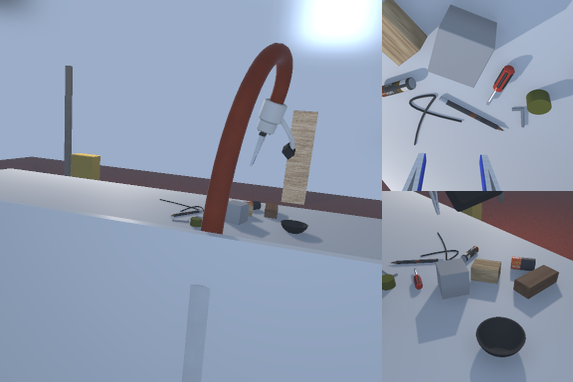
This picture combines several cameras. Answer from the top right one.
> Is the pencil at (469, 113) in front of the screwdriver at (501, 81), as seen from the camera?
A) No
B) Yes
A
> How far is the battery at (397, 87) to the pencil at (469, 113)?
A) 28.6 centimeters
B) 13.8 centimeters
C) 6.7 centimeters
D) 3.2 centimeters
B
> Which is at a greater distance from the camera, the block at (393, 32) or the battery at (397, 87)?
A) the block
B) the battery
B
